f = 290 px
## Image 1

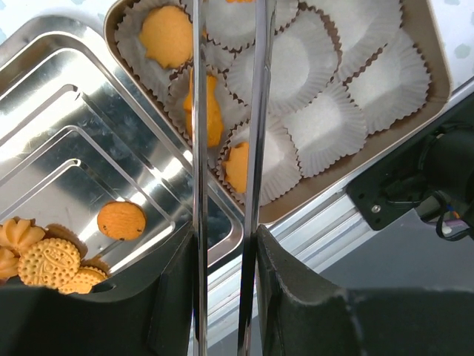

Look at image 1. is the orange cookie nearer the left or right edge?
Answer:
left
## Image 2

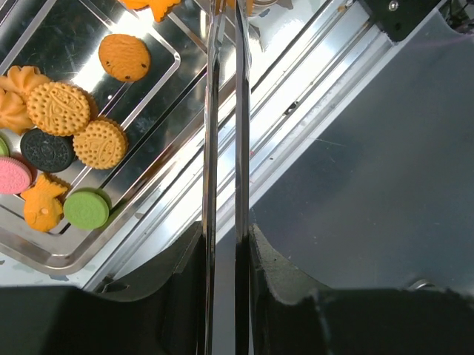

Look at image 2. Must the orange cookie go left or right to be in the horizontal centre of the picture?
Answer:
right
